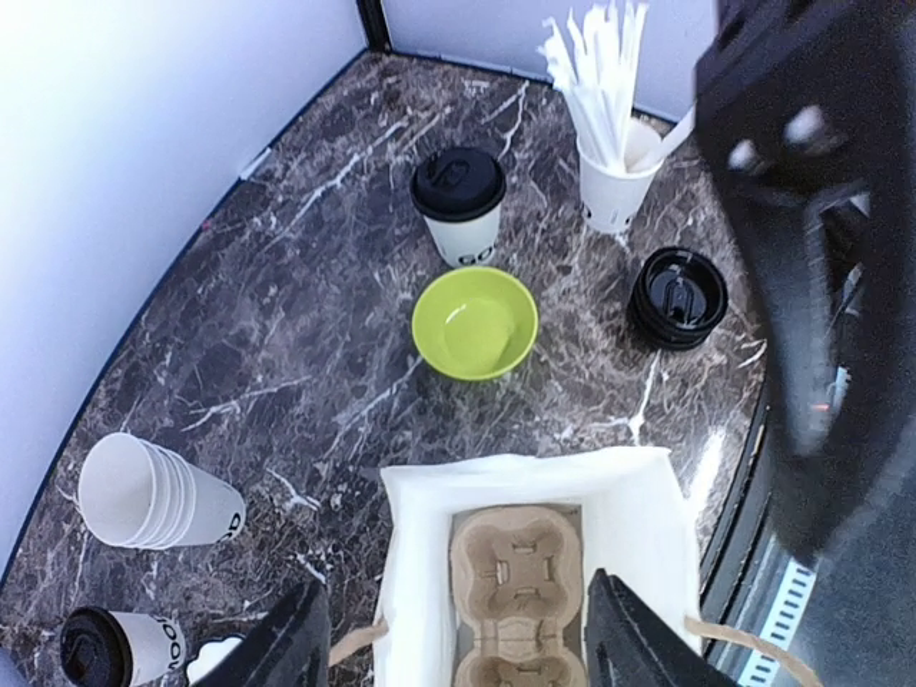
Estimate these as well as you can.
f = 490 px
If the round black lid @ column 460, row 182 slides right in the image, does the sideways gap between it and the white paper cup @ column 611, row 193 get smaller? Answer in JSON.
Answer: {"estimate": "yes"}
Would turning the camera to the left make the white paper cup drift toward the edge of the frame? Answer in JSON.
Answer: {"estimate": "yes"}
